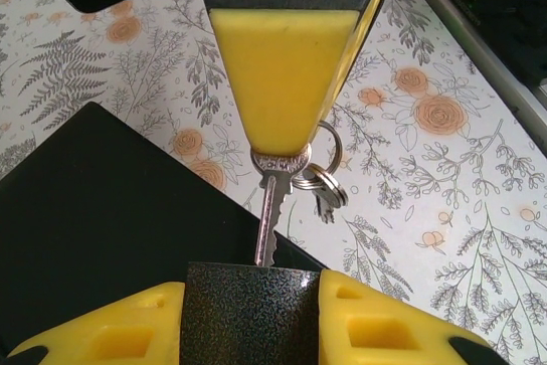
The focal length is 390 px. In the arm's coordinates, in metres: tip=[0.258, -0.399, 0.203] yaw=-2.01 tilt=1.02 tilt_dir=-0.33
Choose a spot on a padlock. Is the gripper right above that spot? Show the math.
Padlock: pixel (253, 340)
Going straight down, the gripper lands at: (246, 297)
Error right in the picture ≈ 0.002 m
Error up in the picture ≈ -0.010 m
Picture right, in the arm's axes = (cos(yaw), sin(yaw)) = (cos(-2.01), sin(-2.01)) = (-0.425, -0.905)
Picture up, in the arm's axes = (-sin(yaw), cos(yaw)) = (0.905, -0.425)
Move = error right × picture right + error up × picture up = 0.002 × (-0.425, -0.905) + (-0.010) × (0.905, -0.425) = (-0.010, 0.002) m
New position = tip + move = (0.258, -0.399) + (-0.010, 0.002) = (0.248, -0.397) m
Distance to move = √((-0.010)² + 0.002²) = 0.010 m
Lined up (within 0.02 m)? 0.010 < 0.02, so yes
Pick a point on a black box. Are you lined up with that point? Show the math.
Black box: pixel (64, 214)
Going straight down, the gripper lands at: (246, 297)
Error right in the picture ≈ -0.059 m
Error up in the picture ≈ 0.029 m
Picture right, in the arm's axes = (cos(yaw), sin(yaw)) = (cos(-2.01), sin(-2.01)) = (-0.425, -0.905)
Picture up, in the arm's axes = (-sin(yaw), cos(yaw)) = (0.905, -0.425)
Move = error right × picture right + error up × picture up = -0.059 × (-0.425, -0.905) + 0.029 × (0.905, -0.425) = (0.051, 0.041) m
New position = tip + move = (0.258, -0.399) + (0.051, 0.041) = (0.309, -0.358) m
Distance to move = √(0.051² + 0.041²) = 0.065 m
Lined up (within 0.02 m)? 0.065 ≥ 0.02, so no
